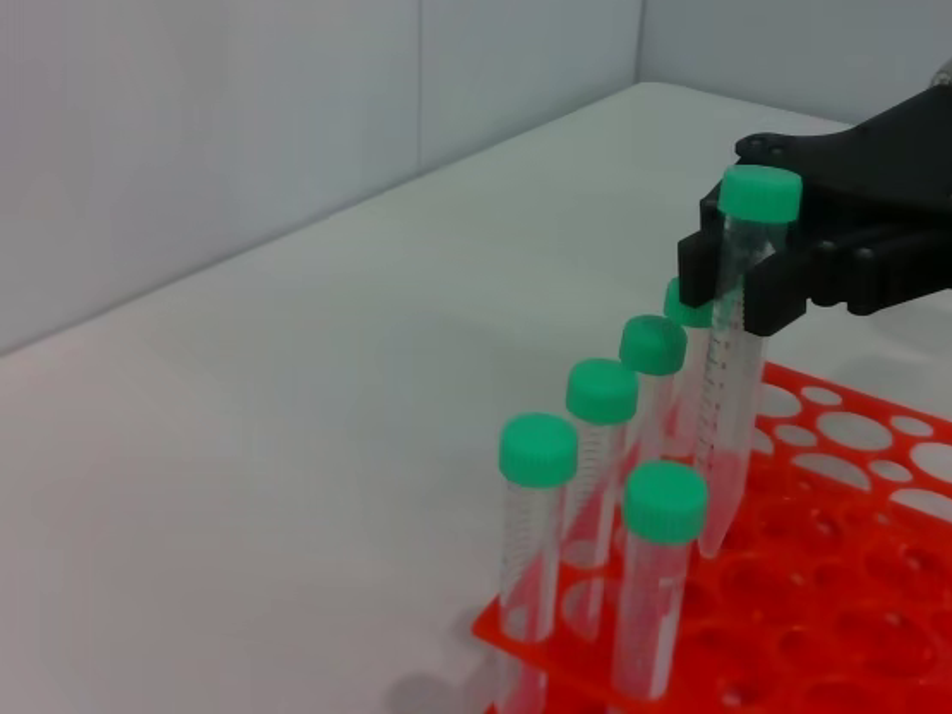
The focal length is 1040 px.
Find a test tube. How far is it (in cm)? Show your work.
Position in the image: (760, 198)
Edge pixels: (715, 554), (763, 168)
Apparent size = √((763 - 715)² + (554 - 168)²) = 389 px
True size ≈ 12.7 cm
Depth = focal length × true size / apparent size = 1040 × 12.7 / 389 = 34.0 cm
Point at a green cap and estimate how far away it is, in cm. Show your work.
Position in the image: (664, 491)
Edge pixels: (625, 497), (705, 509)
Apparent size = √((705 - 625)² + (509 - 497)²) = 81 px
True size ≈ 2.0 cm
Depth = focal length × true size / apparent size = 1040 × 2.0 / 81 = 25.7 cm
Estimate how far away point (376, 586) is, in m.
0.390
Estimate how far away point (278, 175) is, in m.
0.644
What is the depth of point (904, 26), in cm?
93.1
